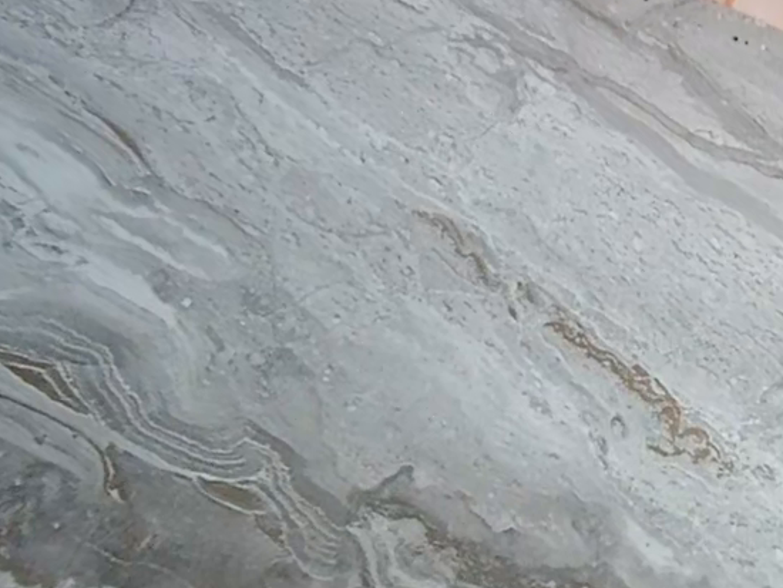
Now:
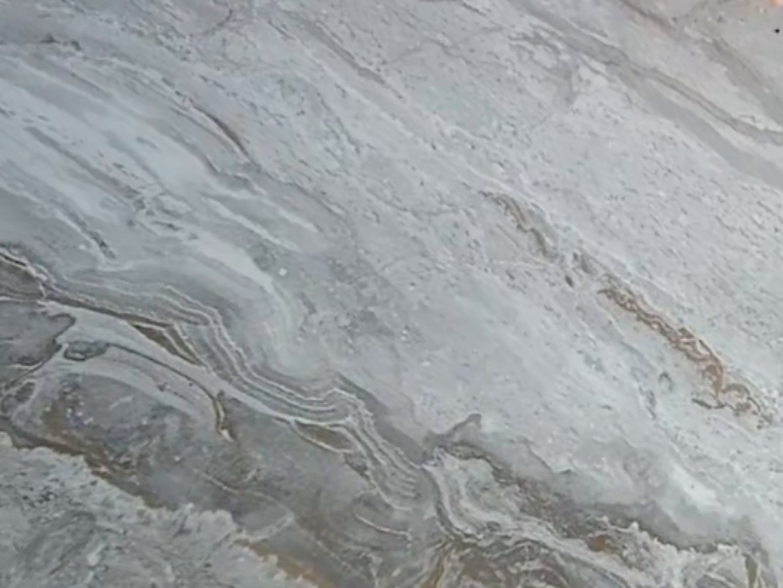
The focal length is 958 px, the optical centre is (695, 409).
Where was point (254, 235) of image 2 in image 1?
[154, 260]
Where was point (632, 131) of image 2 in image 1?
[582, 145]
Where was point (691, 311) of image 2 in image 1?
[645, 345]
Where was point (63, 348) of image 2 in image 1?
out of view
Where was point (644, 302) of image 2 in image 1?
[594, 336]
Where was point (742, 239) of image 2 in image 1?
[700, 266]
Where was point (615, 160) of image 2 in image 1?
[564, 177]
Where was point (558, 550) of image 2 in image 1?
out of view
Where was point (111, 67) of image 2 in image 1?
out of view
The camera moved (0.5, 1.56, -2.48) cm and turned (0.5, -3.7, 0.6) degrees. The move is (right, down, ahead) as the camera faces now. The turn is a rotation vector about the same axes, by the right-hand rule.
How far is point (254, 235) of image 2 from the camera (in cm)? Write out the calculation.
In image 1: (154, 260)
Lens distortion: small, but non-square pixels can throw off triangulation
Estimated depth ≈ 29.1 cm
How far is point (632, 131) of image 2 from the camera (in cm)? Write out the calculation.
In image 1: (582, 145)
Lens distortion: small, but non-square pixels can throw off triangulation
Estimated depth ≈ 37.2 cm
